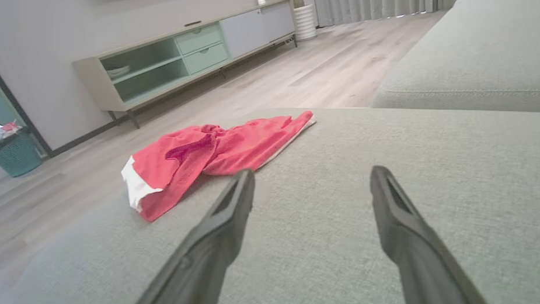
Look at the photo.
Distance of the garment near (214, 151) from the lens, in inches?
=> 15.1
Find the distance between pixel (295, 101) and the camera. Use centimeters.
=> 167.7
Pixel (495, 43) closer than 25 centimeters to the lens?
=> no
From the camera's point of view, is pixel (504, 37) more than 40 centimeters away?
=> yes
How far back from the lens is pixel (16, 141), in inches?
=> 72.1
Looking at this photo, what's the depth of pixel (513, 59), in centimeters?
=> 47.6
